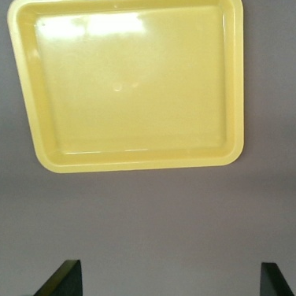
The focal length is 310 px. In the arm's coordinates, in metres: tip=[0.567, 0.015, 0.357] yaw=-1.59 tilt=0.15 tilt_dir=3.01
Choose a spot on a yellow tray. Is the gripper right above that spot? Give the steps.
Yellow tray: pixel (235, 69)
Spot straight below the gripper: (188, 136)
Error right in the picture ~ 0.072 m
Error up in the picture ~ 0.106 m
Picture right, in the arm's axes = (cos(yaw), sin(yaw)) = (cos(-1.59), sin(-1.59)) = (-0.019, -1.000)
Picture up, in the arm's axes = (-sin(yaw), cos(yaw)) = (1.000, -0.019)
Move = error right * picture right + error up * picture up = 0.072 * (-0.019, -1.000) + 0.106 * (1.000, -0.019) = (0.105, -0.074) m
New position = tip + move = (0.567, 0.015) + (0.105, -0.074) = (0.672, -0.059) m
Distance to move = sqrt(0.105**2 + (-0.074)**2) = 0.128 m
Lined up (within 0.02 m)? 0.128 >= 0.02, so no
